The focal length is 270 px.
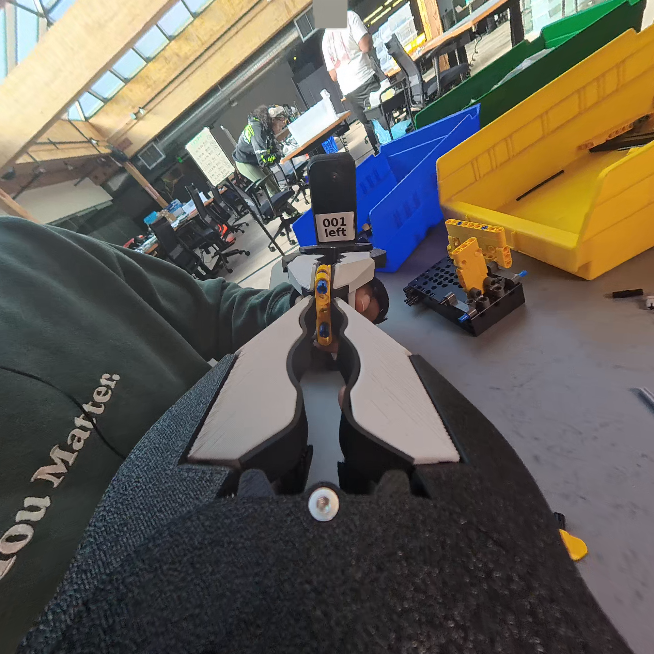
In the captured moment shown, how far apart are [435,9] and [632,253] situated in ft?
18.16

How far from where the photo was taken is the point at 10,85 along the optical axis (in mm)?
3507

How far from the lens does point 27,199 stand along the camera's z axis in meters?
4.74

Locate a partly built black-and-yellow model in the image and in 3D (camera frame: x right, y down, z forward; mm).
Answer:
[467,283], at (127, -40, 249)

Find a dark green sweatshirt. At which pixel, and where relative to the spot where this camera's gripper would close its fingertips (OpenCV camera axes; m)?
[88, 336], offset (-0.221, 0.023, 0.102)

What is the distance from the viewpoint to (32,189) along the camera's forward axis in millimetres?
4833

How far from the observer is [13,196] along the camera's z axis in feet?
15.39

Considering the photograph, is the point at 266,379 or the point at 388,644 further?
the point at 266,379

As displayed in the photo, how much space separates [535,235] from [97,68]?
5630 mm

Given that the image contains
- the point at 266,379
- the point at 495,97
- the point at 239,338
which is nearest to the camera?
the point at 266,379

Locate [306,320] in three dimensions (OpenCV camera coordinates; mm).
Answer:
(-9, -3, 119)

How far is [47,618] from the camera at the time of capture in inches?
1.67

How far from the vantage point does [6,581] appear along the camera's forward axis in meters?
0.15

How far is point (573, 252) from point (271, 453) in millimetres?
266

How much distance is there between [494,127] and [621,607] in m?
0.43

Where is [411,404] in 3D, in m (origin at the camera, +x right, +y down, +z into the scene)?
(0.024, 0.022, 0.077)

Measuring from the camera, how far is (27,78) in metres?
3.50

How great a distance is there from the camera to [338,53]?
2556mm

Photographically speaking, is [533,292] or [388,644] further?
[533,292]
